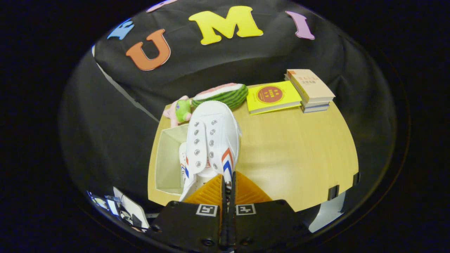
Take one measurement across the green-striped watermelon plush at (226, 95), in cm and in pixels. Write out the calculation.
Actual size ≈ 24.2 cm
Opposite edges: (197, 93), (246, 97)
Apparent size = √((246 − 197)² + (97 − 93)²) = 49 px
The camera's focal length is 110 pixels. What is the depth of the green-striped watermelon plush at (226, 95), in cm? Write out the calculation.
Depth = focal length × actual size ÷ apparent size = 110 × 24.2 ÷ 49 = 54.3 cm
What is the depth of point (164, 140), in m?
0.405
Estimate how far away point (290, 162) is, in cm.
37.5
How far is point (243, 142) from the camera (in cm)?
48.2
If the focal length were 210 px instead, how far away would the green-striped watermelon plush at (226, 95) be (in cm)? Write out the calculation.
Depth = focal length × actual size ÷ apparent size = 210 × 24.2 ÷ 49 = 103.7 cm
